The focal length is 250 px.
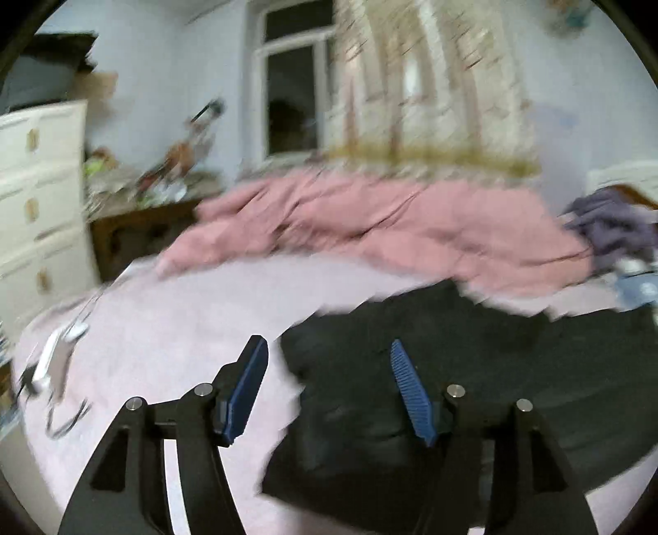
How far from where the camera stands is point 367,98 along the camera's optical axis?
101.8cm

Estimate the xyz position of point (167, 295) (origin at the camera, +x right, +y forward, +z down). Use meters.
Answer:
(-0.396, 0.534, 0.050)

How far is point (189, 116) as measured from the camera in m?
1.446

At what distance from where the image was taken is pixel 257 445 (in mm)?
201

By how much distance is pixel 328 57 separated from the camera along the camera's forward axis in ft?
3.938

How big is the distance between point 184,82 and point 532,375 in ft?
7.992

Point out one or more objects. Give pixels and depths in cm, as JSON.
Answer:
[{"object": "pale-sheeted bed", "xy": [164, 329], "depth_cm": 39.4}]

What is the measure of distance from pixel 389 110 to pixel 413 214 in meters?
0.768

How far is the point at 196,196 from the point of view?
53.58 inches

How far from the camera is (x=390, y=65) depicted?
976mm

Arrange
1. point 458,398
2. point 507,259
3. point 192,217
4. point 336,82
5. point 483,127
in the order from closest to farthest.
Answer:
point 458,398
point 507,259
point 483,127
point 336,82
point 192,217

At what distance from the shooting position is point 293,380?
0.297 meters

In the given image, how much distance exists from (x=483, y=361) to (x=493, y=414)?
0.274 metres

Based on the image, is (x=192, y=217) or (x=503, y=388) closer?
(x=503, y=388)

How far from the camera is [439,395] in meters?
0.070

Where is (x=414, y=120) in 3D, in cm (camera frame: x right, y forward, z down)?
(43.4, 103.6, -76.9)

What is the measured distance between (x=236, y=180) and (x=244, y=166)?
0.375ft

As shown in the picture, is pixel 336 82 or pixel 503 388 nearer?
pixel 503 388
